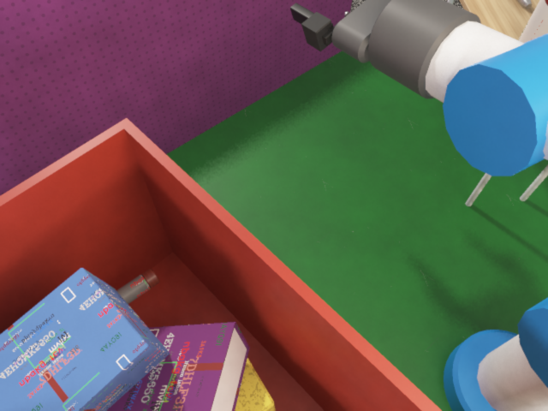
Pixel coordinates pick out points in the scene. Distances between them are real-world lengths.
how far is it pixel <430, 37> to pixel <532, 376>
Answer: 0.270 m
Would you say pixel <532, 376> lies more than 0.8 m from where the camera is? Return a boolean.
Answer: False
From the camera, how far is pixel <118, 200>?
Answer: 0.411 m
